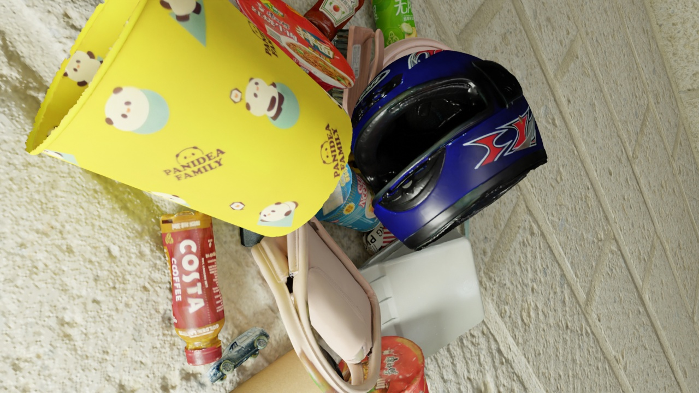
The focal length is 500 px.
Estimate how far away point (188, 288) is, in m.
0.554
